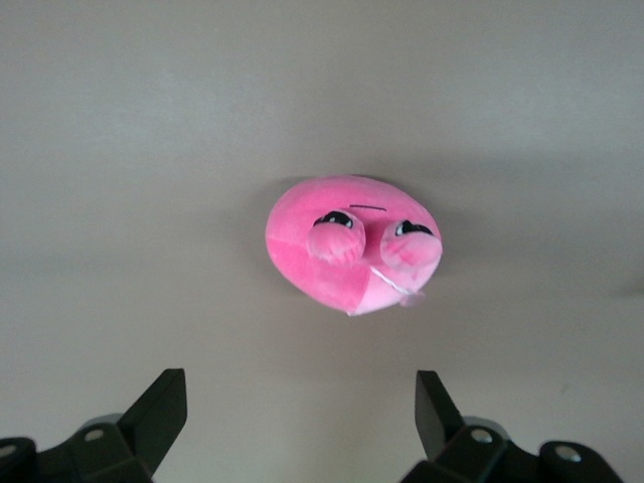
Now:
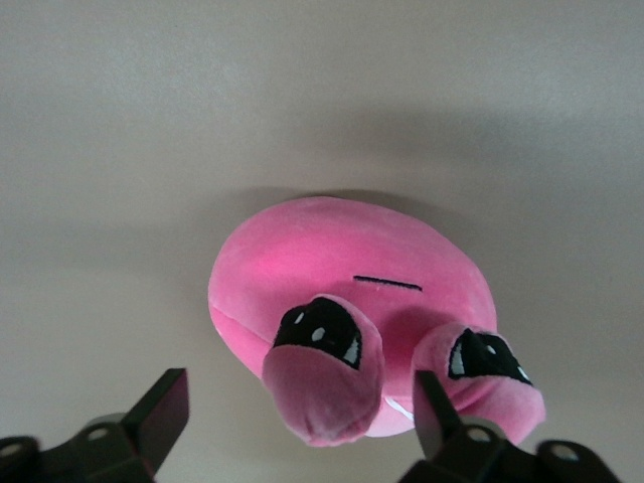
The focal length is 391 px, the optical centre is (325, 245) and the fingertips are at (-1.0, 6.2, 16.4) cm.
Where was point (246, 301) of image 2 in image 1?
[291, 227]
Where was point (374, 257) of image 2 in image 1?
[360, 195]
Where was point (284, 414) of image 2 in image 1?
[317, 248]
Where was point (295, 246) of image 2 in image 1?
[317, 194]
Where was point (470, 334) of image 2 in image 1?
[408, 222]
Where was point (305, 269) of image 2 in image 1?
[323, 204]
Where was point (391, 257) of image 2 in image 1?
[369, 195]
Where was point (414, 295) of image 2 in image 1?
[382, 212]
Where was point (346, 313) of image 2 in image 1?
[345, 214]
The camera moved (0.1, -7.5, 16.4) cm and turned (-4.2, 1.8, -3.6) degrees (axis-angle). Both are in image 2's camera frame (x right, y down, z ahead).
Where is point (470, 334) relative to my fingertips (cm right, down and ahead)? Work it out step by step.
Same point in image 1: (408, 222)
Lens distortion: small
Corrected for the turn = (408, 222) rotated by (4.2, -1.8, 3.6) degrees = (398, 198)
Shift in y = 198 - 334 = -136 px
Pixels from centre = 198 - 245 = -47 px
Depth = (focal length * move down - pixels from centre * move ahead) / shift = (391 * (-7.5) - (-47) * 16.4) / (-136) = (-2932.5 - (-770.8)) / (-136) = -2161.7 / (-136) = 15.9 cm
Right of the camera = (x - centre x) * depth / focal length = (470 - 325) * 15.9 / 391 = 5.9 cm
Down from the camera = (y - centre y) * depth / focal length = (334 - 245) * 15.9 / 391 = 3.6 cm
Offset = (right, down, depth) - fingertips = (5.9, 3.6, 15.9) - (-1.0, 6.2, 16.4) = (6.9, -2.6, -0.5) cm
Between the fingers? no
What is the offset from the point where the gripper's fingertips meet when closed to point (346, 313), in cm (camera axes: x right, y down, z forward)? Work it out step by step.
Same point in image 1: (345, 214)
Lens distortion: small
Corrected for the turn = (345, 214) rotated by (4.2, -1.8, 3.6) degrees = (336, 186)
Shift in y = 186 - 313 = -127 px
Pixels from centre = 186 - 245 = -59 px
Depth = (focal length * move down - pixels from centre * move ahead) / shift = (391 * (-7.5) - (-59) * 16.4) / (-127) = (-2932.5 - (-967.6)) / (-127) = -1964.9 / (-127) = 15.5 cm
Right of the camera = (x - centre x) * depth / focal length = (346 - 325) * 15.5 / 391 = 0.8 cm
Down from the camera = (y - centre y) * depth / focal length = (313 - 245) * 15.5 / 391 = 2.7 cm
Offset = (right, down, depth) - fingertips = (0.8, 2.7, 15.5) - (-1.0, 6.2, 16.4) = (1.8, -3.5, -0.9) cm
Between the fingers? no
